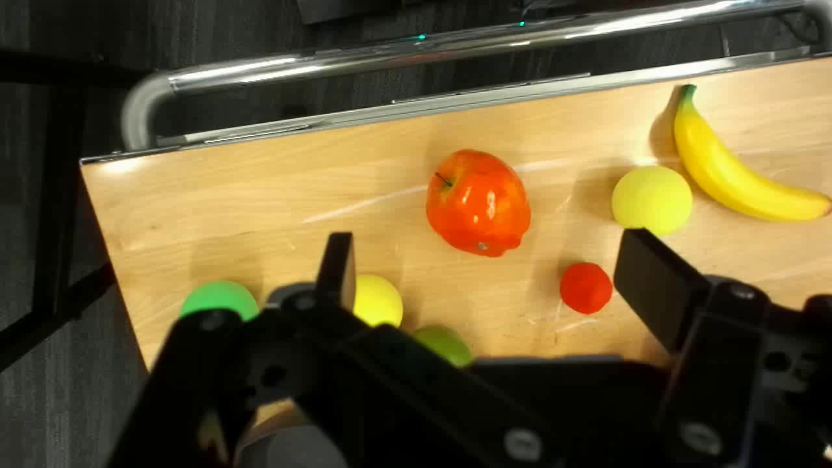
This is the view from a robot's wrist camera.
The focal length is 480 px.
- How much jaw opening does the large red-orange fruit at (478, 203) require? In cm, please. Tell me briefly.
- For the large red-orange fruit at (478, 203), the width is 8.4 centimeters.
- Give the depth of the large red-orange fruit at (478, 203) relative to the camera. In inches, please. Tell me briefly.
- The camera is separated from the large red-orange fruit at (478, 203) by 13.3 inches.
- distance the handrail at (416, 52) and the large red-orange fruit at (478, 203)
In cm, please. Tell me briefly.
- Going straight from the handrail at (416, 52) to the large red-orange fruit at (478, 203) covers 15.6 centimeters.
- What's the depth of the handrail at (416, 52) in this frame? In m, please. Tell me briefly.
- In this image, the depth of the handrail at (416, 52) is roughly 0.406 meters.
